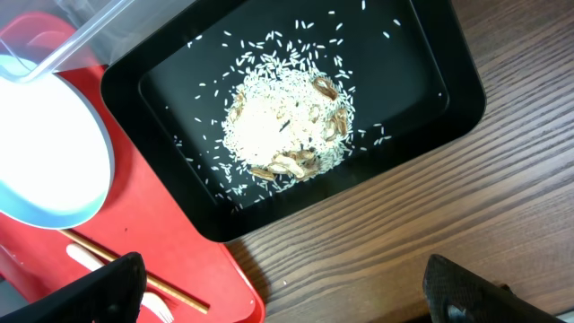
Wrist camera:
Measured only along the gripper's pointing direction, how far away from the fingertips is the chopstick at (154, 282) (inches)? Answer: Around 7.5 in forward.
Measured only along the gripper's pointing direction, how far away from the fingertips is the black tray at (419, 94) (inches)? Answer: Around 7.2 in forward.
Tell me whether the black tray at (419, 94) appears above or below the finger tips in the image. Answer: The black tray at (419, 94) appears above the finger tips in the image.
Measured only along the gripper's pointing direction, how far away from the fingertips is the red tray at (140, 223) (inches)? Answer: Around 7.9 in forward.
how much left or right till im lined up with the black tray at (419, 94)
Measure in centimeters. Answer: Estimate: 11.7 cm right.
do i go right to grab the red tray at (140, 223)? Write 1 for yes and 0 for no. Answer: 0
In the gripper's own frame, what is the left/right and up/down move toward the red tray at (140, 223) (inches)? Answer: It's 6.6 in left and 5.3 in down in the gripper's frame.
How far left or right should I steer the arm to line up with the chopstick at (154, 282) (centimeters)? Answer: About 16.2 cm left.
